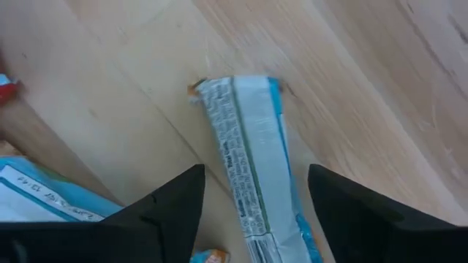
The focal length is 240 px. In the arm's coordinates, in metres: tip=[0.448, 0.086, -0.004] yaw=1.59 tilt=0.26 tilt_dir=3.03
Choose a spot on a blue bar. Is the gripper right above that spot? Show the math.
Blue bar: pixel (253, 168)
Going straight down, the gripper lands at: (258, 173)
Offset right in the image ~ -0.004 m
Offset up in the image ~ 0.005 m
Image right, in the arm's axes = (cos(yaw), sin(yaw)) = (cos(1.59), sin(1.59)) = (-0.019, 1.000)
Image up, in the arm's axes = (-sin(yaw), cos(yaw)) = (-1.000, -0.019)
Move = offset right * image right + offset up * image up = -0.004 * (-0.019, 1.000) + 0.005 * (-1.000, -0.019) = (-0.005, -0.004) m
New position = tip + move = (0.448, 0.086) + (-0.005, -0.004) = (0.443, 0.082) m
Length of the move = sqrt((-0.005)**2 + (-0.004)**2) = 0.006 m
Lined up (within 0.02 m)? 0.006 < 0.02, so yes
